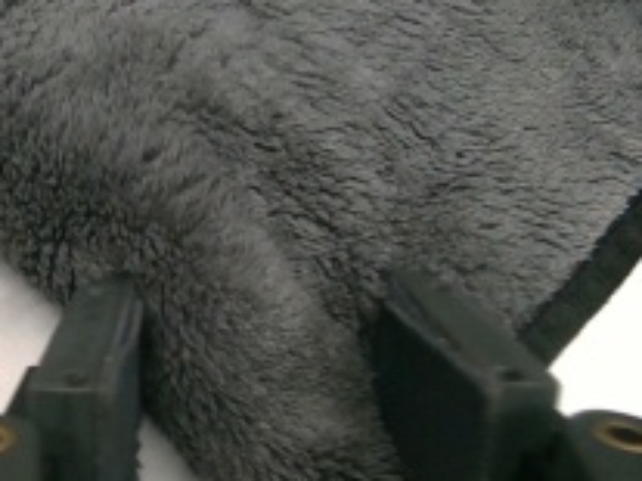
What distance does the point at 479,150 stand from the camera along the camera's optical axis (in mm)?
127

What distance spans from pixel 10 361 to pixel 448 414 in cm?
6.8

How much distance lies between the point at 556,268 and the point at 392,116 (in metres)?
0.038

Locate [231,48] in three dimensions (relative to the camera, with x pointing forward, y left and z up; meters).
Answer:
(0.120, 0.016, 0.034)

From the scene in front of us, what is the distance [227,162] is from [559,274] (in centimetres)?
5.5

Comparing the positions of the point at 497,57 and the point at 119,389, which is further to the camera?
the point at 497,57

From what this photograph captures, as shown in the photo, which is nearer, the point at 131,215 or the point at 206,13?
the point at 131,215

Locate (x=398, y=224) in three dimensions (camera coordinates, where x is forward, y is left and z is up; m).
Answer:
(0.109, -0.011, 0.002)

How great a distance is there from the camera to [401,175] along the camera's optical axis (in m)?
0.117

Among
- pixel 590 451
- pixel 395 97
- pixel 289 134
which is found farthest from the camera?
pixel 395 97

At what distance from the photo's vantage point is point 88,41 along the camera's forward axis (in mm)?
102

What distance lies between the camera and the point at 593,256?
12.1cm

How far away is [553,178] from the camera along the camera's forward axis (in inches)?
4.99

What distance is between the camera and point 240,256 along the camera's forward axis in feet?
0.315

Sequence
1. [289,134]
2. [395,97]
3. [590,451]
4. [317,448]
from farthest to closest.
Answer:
[395,97]
[289,134]
[317,448]
[590,451]

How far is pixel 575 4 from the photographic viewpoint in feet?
0.589

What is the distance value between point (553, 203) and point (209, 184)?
59 millimetres

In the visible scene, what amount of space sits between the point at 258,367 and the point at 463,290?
35mm

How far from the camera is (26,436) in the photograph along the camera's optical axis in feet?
0.203

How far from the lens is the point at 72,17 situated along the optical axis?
10.5 centimetres

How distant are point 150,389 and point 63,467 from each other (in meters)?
0.026

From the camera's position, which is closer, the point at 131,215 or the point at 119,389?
the point at 119,389

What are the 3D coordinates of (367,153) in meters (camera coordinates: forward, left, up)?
(0.116, -0.007, 0.014)
